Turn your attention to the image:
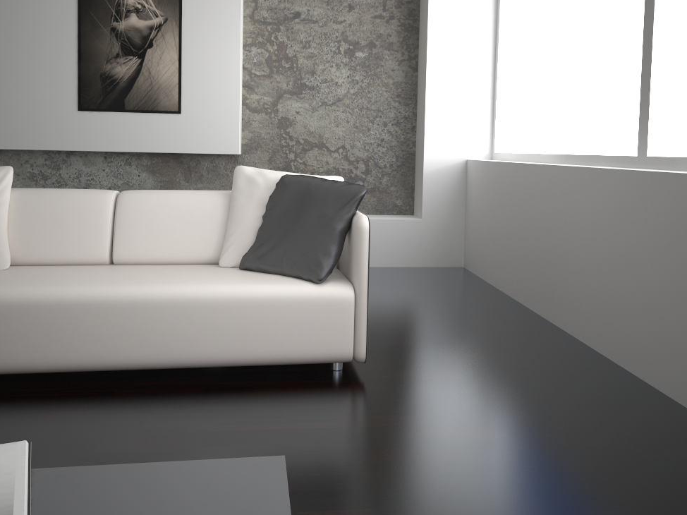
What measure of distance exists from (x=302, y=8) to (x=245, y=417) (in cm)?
365

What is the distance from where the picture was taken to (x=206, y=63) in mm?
4564

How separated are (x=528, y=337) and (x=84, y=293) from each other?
2101 millimetres

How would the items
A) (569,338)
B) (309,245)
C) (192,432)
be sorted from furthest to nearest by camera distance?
(569,338) > (309,245) > (192,432)

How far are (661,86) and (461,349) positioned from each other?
1.55 meters

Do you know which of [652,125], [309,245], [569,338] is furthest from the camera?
[569,338]

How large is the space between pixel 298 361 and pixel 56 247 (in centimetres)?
127

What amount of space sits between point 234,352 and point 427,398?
2.51 feet

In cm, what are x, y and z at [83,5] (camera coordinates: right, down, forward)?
(-191, -184, 439)

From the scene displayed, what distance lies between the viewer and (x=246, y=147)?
4981 mm

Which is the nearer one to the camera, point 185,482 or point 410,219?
point 185,482

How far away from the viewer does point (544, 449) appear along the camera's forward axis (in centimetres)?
204

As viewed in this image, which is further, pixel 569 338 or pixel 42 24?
pixel 42 24

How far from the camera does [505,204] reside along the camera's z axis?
162 inches

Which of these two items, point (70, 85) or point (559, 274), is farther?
point (70, 85)

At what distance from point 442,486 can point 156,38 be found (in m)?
3.88

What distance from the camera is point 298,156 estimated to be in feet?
16.5

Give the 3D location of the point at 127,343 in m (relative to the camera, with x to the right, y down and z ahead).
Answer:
(-0.82, 0.32, 2.43)

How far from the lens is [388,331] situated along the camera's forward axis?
10.7 ft

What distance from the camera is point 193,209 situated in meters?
3.00

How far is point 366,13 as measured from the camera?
4.89 metres

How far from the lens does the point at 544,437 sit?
2.12 metres

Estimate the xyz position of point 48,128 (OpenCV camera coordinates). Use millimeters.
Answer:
(-2180, -953, 4521)
